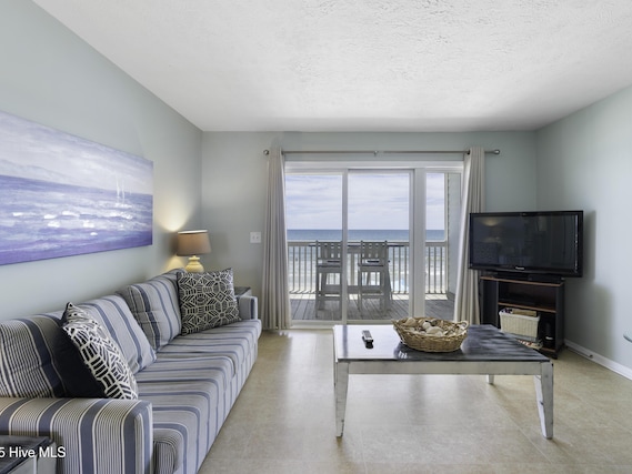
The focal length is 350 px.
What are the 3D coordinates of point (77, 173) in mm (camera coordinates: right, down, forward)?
(-1454, -386, 2123)

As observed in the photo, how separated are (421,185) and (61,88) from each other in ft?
12.1

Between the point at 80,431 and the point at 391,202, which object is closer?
the point at 80,431

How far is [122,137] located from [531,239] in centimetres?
396

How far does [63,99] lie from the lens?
207 centimetres

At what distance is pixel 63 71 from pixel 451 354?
2.89 m

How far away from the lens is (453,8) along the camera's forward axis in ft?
6.13

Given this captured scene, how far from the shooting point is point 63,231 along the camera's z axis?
2.03 m

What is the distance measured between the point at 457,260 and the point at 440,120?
170 cm

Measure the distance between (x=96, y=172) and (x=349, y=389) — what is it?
7.94ft

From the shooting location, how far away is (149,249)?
3104 millimetres

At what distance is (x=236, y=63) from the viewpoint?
99.2 inches

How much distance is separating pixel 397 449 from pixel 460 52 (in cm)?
255

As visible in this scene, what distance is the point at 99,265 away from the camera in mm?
2419

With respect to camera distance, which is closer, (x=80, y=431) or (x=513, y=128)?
(x=80, y=431)

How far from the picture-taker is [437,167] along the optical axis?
435 cm

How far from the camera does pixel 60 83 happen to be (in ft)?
6.71

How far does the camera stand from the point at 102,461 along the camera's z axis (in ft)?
4.04

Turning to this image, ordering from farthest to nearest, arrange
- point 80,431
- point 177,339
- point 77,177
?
point 177,339, point 77,177, point 80,431

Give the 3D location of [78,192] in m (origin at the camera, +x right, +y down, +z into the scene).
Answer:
(-1.45, -0.27, 2.13)

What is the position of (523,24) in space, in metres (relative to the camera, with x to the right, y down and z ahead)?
(1.22, -1.24, 2.01)

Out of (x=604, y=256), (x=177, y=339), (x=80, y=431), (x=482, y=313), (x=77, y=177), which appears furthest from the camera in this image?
(x=482, y=313)
